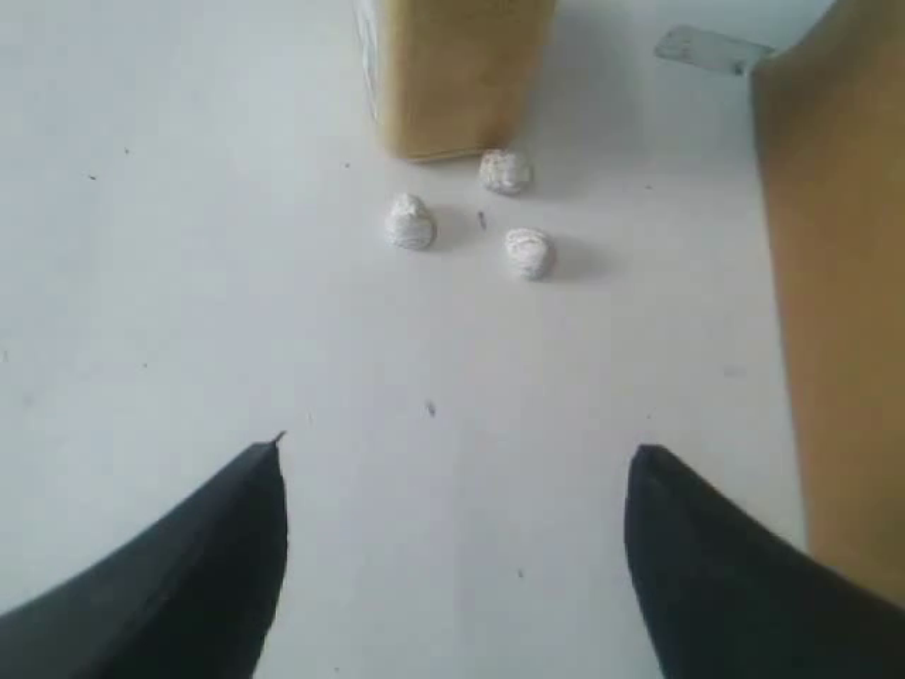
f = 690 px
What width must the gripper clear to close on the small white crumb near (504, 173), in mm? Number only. 20
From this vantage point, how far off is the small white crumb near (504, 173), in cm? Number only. 25.9
